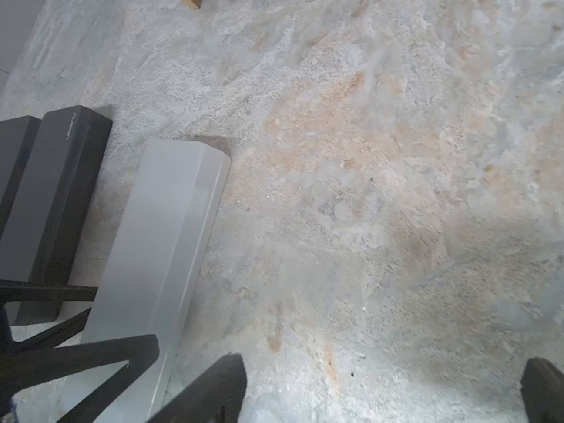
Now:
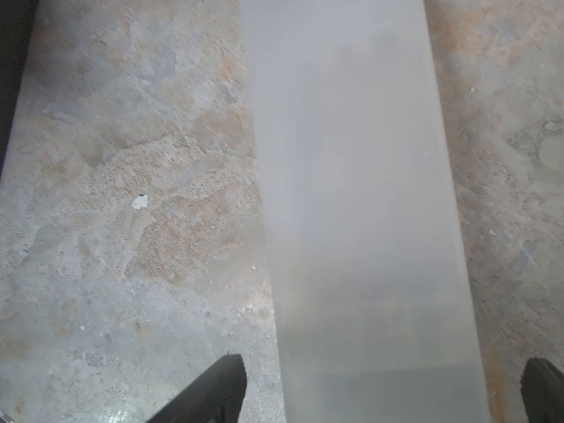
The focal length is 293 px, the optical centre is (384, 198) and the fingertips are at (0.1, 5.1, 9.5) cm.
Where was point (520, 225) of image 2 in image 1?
[330, 255]
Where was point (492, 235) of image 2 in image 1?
[317, 264]
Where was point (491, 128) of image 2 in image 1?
[310, 206]
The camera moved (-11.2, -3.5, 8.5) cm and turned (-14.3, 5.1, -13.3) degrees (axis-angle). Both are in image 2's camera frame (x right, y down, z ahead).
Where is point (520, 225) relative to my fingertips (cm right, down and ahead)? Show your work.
In image 1: (330, 255)
Lens distortion: small
Corrected for the turn = (330, 255) rotated by (14.3, -5.1, 13.3) degrees = (300, 165)
Shift in x = 300 - 520 = -220 px
Pixels from centre = 300 - 384 = -84 px
Depth = (focal length · move right - pixels from centre · move ahead) / shift = (293 · (-11.2) - (-84) · 8.5) / (-220) = (-3281.6 - (-714)) / (-220) = -2567.6 / (-220) = 11.7 cm
Right of the camera = (x - centre x) · depth / focal length = (520 - 384) · 11.7 / 293 = 5.4 cm
Down from the camera = (y - centre y) · depth / focal length = (225 - 198) · 11.7 / 293 = 1.1 cm
Offset = (right, down, depth) - fingertips = (5.4, 1.1, 11.7) - (0.1, 5.1, 9.5) = (5.3, -4.0, 2.2) cm
Between the fingers? no
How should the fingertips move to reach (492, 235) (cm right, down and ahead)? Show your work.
In image 1: (317, 264)
Lens distortion: small
Corrected for the turn = (317, 264) rotated by (14.3, -5.1, 13.3) degrees = (285, 171)
Shift in x = 285 - 492 = -207 px
Pixels from centre = 285 - 384 = -99 px
Depth = (focal length · move right - pixels from centre · move ahead) / shift = (293 · (-11.2) - (-99) · 8.5) / (-207) = (-3281.6 - (-841.5)) / (-207) = -2440.1 / (-207) = 11.8 cm
Right of the camera = (x - centre x) · depth / focal length = (492 - 384) · 11.8 / 293 = 4.3 cm
Down from the camera = (y - centre y) · depth / focal length = (235 - 198) · 11.8 / 293 = 1.5 cm
Offset = (right, down, depth) - fingertips = (4.3, 1.5, 11.8) - (0.1, 5.1, 9.5) = (4.2, -3.6, 2.3) cm
Between the fingers? no
